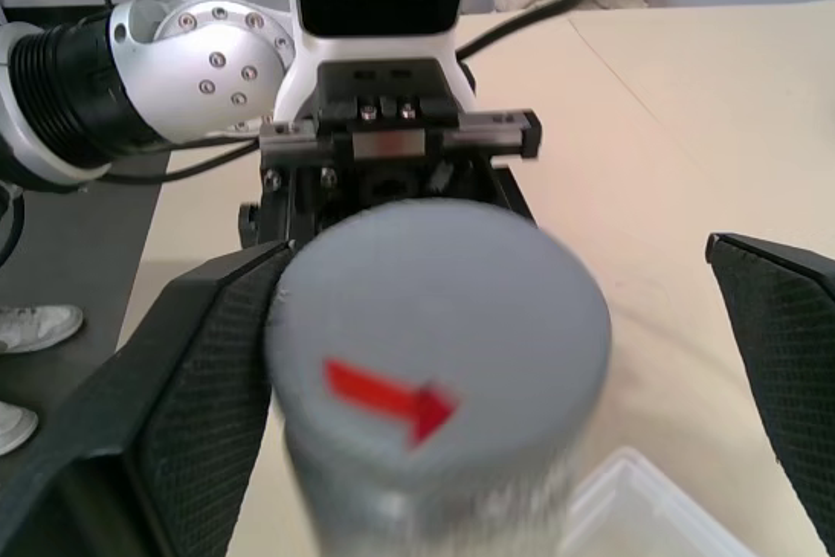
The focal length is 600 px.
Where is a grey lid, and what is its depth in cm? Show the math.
Pixel: (449, 295)
Opposite edges: (267, 357), (609, 323)
Size in the image = √((609 - 267)² + (357 - 323)²) = 344 px
True size ≈ 4.7 cm
Distance = focal length · true size / size in the image = 600 · 4.7 / 344 = 8.2 cm
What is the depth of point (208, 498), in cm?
6.5
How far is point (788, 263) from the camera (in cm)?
8.1
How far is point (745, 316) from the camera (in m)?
0.090
